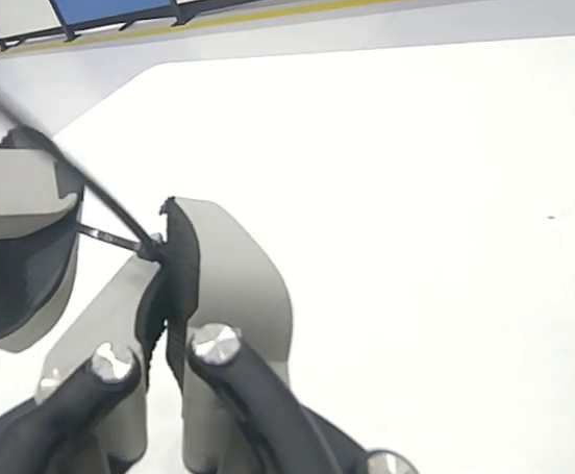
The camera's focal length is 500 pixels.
farther target (point <414, 323>, point <284, 51>) = Point <284, 51>
spatial distance point <414, 323> to point <284, 51> = 208.2 cm
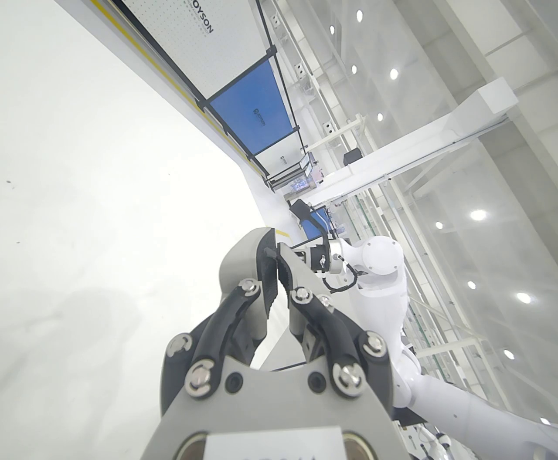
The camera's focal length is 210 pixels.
farther target (the bare tabletop at <87, 153>, point <395, 188>) = Point <395, 188>
spatial distance the bare tabletop at <87, 153> to point <481, 123> = 319.7 cm
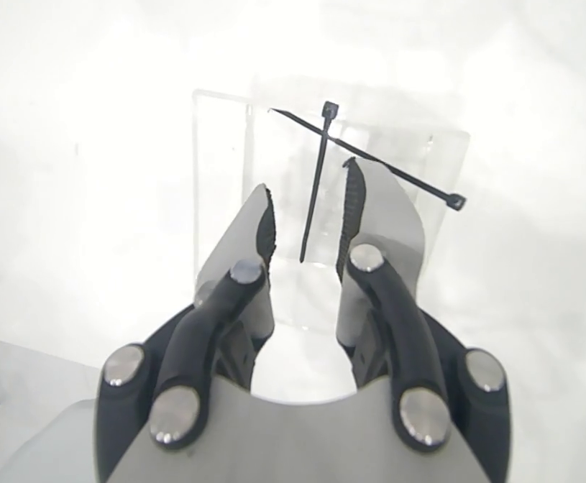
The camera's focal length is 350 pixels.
farther target (point <290, 1>, point <260, 125>) = Point <260, 125>
spatial distance point <260, 125> to point <312, 152> = 2.8 cm
